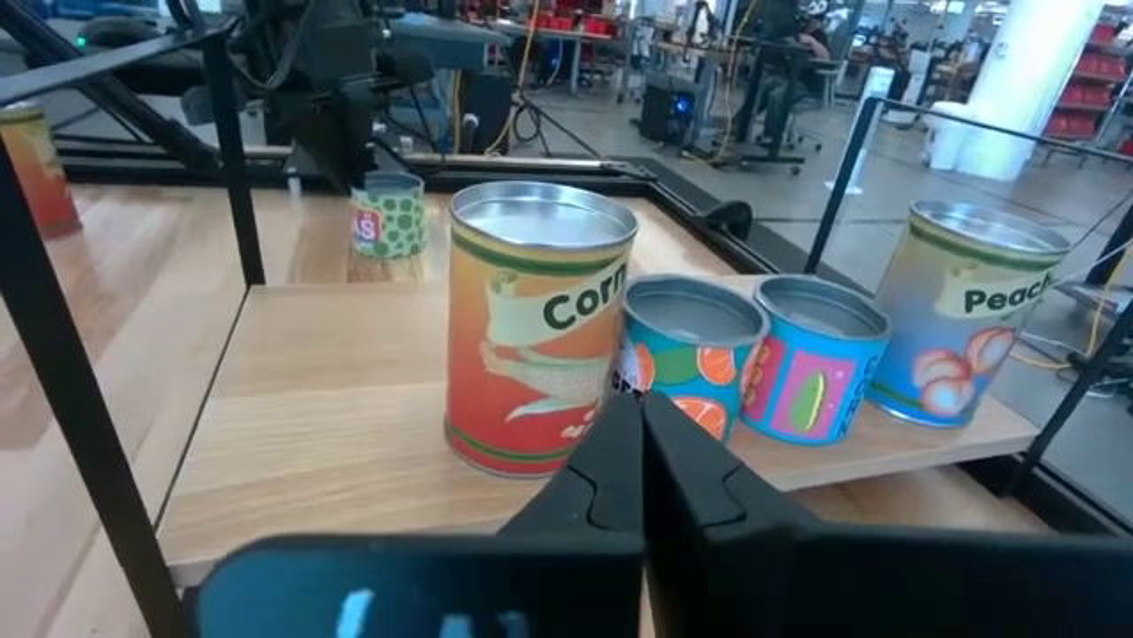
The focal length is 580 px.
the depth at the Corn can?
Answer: The distance from the camera to the Corn can is 0.197 m.
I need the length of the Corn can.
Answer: From one end to the other, the Corn can is roughly 0.116 m.
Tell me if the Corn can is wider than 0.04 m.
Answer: yes
